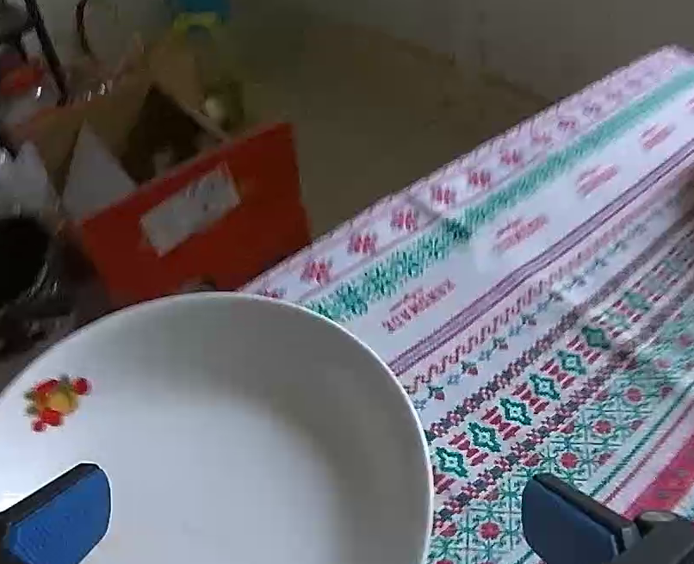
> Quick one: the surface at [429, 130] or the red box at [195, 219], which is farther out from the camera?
The surface at [429, 130] is farther.
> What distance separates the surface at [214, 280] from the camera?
Roughly 892 mm from the viewpoint.
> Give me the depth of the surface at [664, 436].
Depth: 236 mm.
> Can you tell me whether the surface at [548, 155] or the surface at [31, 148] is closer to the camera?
It's the surface at [548, 155].
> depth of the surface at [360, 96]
I'd say 1520 mm.
